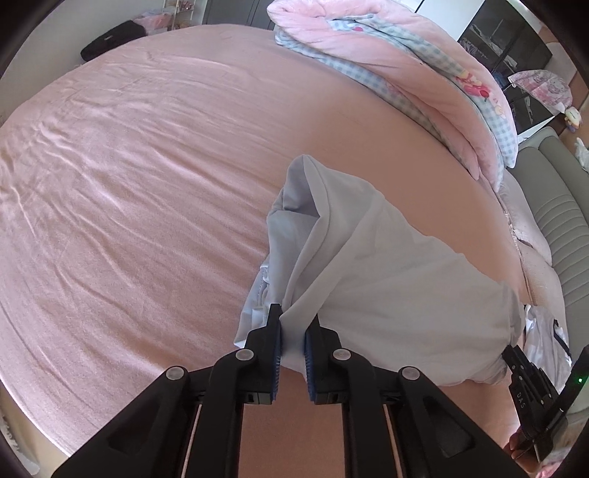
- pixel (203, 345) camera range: 12.5 centimetres
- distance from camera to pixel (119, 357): 9.9 centimetres
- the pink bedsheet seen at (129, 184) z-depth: 15.8 centimetres
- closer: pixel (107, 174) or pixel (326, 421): pixel (326, 421)
